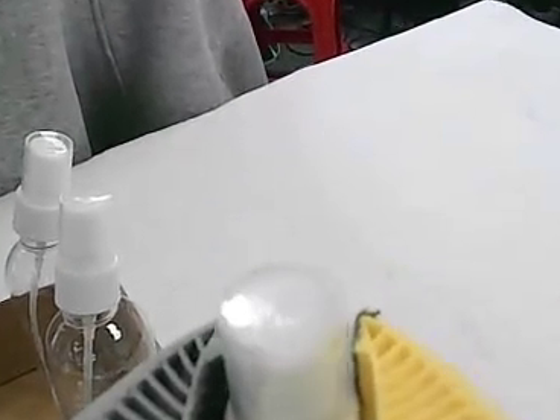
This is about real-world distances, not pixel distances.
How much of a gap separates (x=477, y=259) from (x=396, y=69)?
0.23 metres

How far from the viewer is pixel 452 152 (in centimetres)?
49.3

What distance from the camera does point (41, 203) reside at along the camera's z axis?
0.28 meters

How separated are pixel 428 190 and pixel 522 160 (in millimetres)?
78

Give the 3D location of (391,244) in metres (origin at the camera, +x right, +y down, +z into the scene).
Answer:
(0.070, 0.021, 0.426)

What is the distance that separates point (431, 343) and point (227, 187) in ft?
0.59

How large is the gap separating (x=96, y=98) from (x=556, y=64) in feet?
1.25

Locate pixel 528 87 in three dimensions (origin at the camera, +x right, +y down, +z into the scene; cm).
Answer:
(20.4, -10.0, 55.4)

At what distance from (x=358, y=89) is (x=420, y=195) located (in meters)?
0.14

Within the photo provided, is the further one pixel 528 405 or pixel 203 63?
pixel 203 63

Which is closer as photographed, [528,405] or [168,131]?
[528,405]

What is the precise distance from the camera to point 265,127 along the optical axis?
530 millimetres

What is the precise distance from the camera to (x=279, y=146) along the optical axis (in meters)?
0.51

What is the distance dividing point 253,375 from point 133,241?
0.34 meters

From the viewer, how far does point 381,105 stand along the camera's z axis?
54.4cm

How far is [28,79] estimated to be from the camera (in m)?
0.47

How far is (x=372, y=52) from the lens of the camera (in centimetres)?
61.3

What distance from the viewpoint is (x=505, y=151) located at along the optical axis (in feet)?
1.61

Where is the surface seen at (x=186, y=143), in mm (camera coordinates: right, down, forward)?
(-70, -50, 518)

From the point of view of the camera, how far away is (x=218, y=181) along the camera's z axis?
48.0cm
